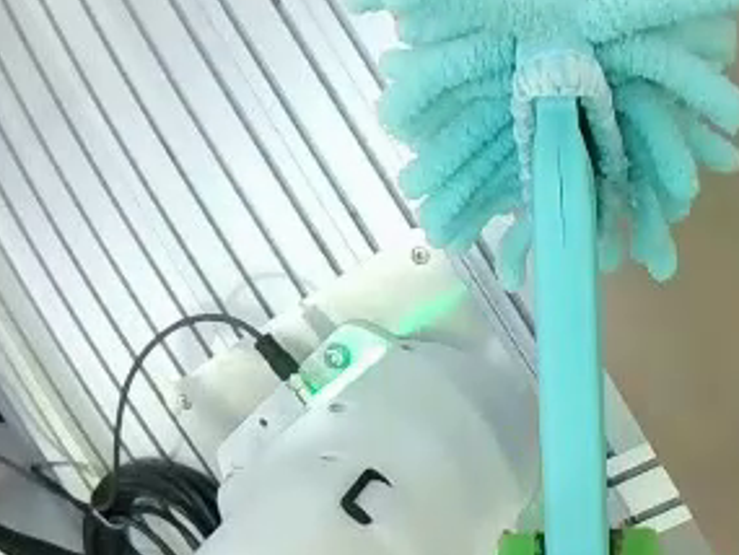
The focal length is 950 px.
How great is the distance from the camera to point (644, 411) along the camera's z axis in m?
0.390

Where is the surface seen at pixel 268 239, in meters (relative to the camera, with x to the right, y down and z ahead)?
(-0.067, -0.025, 0.617)

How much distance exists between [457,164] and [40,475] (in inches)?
28.78

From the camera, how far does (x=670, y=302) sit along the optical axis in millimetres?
371

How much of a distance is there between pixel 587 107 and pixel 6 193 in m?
0.669

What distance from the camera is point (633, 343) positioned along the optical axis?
0.383 meters

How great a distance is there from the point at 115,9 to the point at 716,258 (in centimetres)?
44.7

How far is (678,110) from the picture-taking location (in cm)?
14.0

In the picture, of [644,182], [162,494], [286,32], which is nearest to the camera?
[644,182]

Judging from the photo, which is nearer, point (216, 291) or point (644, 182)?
point (644, 182)

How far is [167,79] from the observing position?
621 mm

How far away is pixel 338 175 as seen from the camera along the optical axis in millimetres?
578

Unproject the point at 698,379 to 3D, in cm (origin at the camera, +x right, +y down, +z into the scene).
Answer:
(13.6, 4.2, 37.5)

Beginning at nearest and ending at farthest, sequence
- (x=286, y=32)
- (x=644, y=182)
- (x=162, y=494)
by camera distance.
(x=644, y=182) < (x=286, y=32) < (x=162, y=494)

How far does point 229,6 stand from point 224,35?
0.063 ft

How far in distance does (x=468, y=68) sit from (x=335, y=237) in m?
0.453

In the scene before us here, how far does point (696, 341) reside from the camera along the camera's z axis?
0.370 m

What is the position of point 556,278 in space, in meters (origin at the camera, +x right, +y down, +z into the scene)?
(0.026, 0.000, 0.130)

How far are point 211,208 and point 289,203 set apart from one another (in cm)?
6.4

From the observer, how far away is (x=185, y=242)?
65.5 cm

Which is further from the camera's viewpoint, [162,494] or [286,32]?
[162,494]

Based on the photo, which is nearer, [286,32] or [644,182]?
[644,182]

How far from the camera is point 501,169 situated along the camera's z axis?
0.150m
